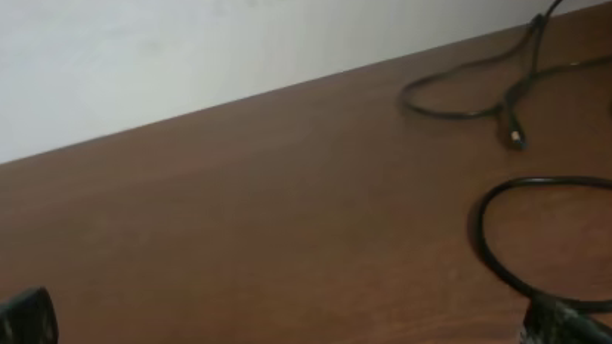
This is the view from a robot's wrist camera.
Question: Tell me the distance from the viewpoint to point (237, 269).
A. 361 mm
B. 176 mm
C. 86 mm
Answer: A

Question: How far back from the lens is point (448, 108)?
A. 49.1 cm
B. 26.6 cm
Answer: A

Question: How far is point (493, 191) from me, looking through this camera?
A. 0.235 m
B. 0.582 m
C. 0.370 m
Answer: C

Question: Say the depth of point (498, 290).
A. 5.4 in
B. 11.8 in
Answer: B

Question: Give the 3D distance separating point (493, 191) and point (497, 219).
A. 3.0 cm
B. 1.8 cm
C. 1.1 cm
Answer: A

